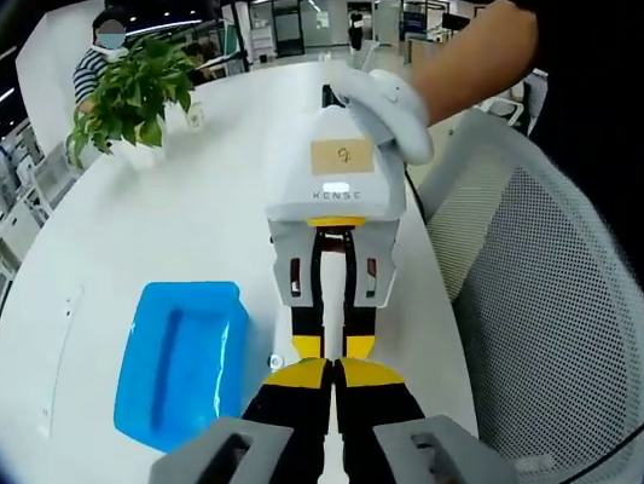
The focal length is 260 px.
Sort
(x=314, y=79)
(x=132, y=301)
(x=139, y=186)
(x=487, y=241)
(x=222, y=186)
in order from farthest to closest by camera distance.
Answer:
(x=314, y=79) > (x=139, y=186) > (x=222, y=186) > (x=132, y=301) > (x=487, y=241)

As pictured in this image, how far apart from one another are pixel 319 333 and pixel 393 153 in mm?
128

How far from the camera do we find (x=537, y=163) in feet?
0.615

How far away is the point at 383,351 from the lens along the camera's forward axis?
0.222 m

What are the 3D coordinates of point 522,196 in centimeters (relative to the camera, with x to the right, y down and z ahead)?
(21.4, -4.9, 20.8)

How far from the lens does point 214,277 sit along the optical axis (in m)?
0.301

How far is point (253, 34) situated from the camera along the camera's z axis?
4333 mm

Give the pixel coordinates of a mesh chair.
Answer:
[543, 291]

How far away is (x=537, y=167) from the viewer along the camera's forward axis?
0.617 feet

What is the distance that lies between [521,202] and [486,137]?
97mm

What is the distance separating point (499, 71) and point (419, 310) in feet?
0.828

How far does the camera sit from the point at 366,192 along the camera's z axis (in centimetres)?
9.8

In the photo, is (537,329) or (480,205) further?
(480,205)

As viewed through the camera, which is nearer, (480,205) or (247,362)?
(247,362)

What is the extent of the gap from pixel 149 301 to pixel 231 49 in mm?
1964

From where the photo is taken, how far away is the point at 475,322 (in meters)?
0.244

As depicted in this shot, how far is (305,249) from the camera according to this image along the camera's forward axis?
16.9 centimetres

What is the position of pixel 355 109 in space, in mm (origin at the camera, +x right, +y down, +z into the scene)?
(14, -58, 100)
